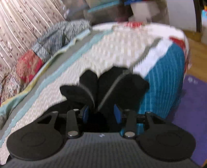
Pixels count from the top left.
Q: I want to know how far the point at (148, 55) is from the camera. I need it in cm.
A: 25.6
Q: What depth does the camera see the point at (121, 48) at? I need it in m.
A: 0.340
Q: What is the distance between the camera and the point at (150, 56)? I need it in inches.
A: 9.8
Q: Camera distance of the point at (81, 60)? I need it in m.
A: 0.433
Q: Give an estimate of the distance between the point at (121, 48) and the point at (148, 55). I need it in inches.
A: 4.6
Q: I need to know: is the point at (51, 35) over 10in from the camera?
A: Yes.
